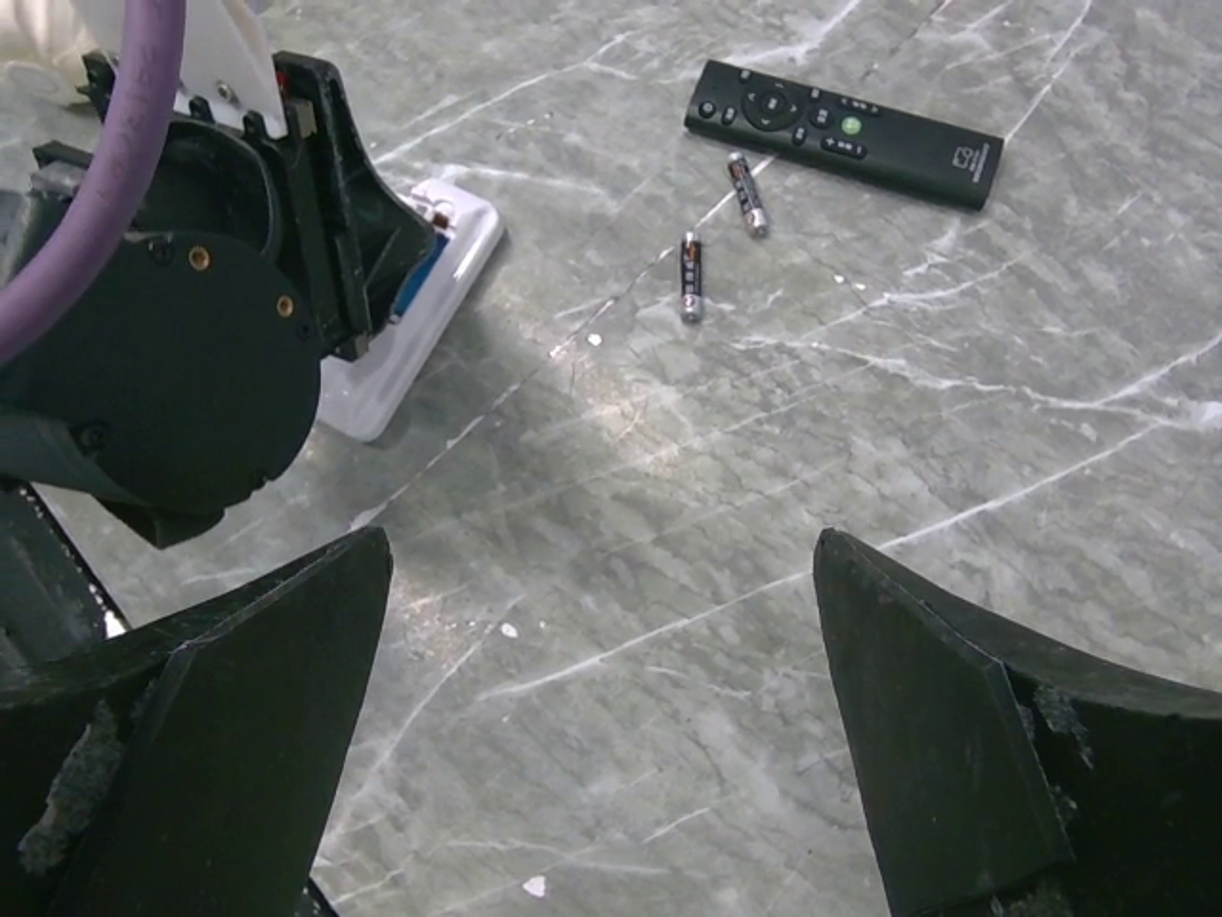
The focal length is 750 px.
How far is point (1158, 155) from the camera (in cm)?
36.3
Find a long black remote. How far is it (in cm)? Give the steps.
Location: (936, 161)
Edges: (693, 93), (993, 176)
Size in the image = √((993 - 693)² + (176 - 93)²) = 311 px
Real size ≈ 15.0 cm
Distance from the camera = focal length · real size / size in the image = 750 · 15.0 / 311 = 36.2 cm
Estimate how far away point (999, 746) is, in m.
0.07
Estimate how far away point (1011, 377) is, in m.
0.35
